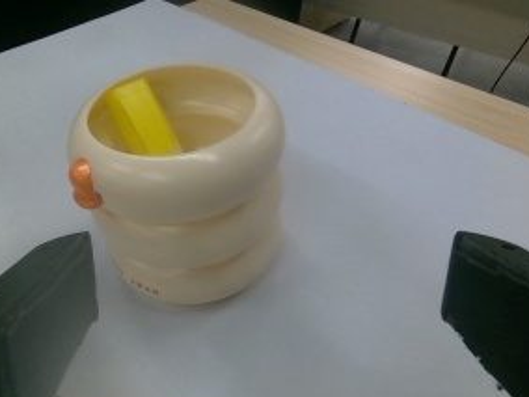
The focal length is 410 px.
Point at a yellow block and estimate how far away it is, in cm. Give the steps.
Position in the image: (133, 103)
Edges: (124, 131), (162, 112)
Apparent size = √((162 - 124)² + (131 - 112)²) = 42 px
Real size ≈ 2.2 cm
Depth = focal length × real size / apparent size = 410 × 2.2 / 42 = 21.5 cm
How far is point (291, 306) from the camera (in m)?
0.222
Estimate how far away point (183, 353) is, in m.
0.208
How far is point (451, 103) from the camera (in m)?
0.380
